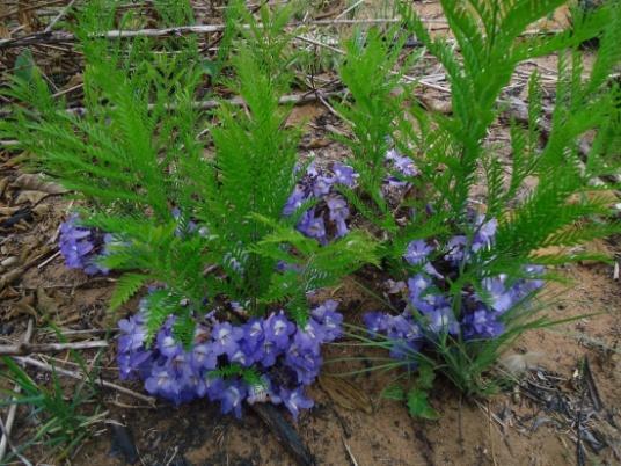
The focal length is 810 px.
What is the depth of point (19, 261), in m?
1.315
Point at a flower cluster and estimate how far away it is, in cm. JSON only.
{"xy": [225, 352], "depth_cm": 107.0}
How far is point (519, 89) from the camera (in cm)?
174.4
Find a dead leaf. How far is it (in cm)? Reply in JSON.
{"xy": [37, 184], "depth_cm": 144.4}
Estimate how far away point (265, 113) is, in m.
0.942
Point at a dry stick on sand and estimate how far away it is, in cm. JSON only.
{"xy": [83, 377], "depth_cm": 112.0}
